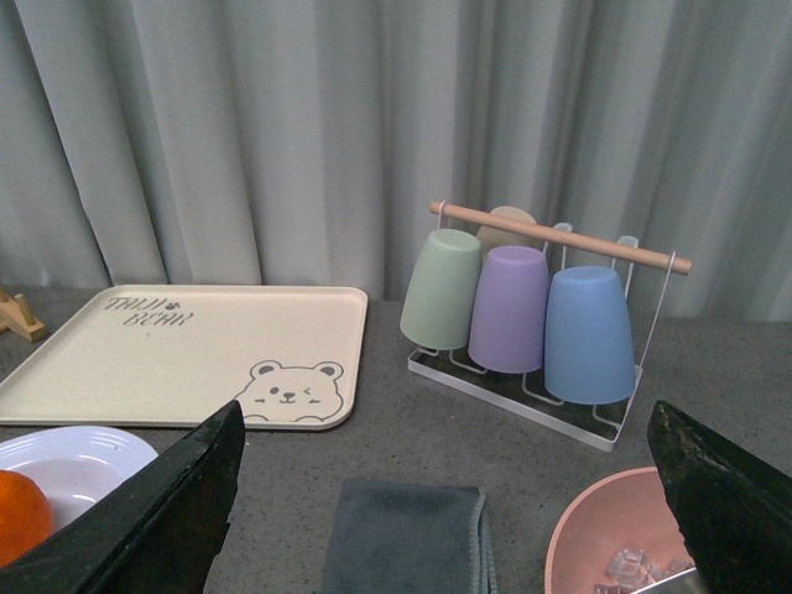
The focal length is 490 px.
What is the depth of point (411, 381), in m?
0.542
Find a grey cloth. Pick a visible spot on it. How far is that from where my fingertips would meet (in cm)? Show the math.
Where the fingertips would meet: pixel (435, 413), depth ~ 10.0 cm
Grey cloth: pixel (408, 533), depth ~ 37.6 cm
Ahead = object depth - fingertip depth = 37.6 - 10.0 = 27.6 cm
Right of the fingertips ~ 0.2 cm
Down from the fingertips ~ 15.5 cm
Straight-line distance = sqrt(ahead**2 + right**2 + down**2) = sqrt(27.6**2 + 0.2**2 + 15.5**2) = 31.7 cm
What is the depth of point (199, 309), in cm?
67.1
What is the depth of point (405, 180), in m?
0.641
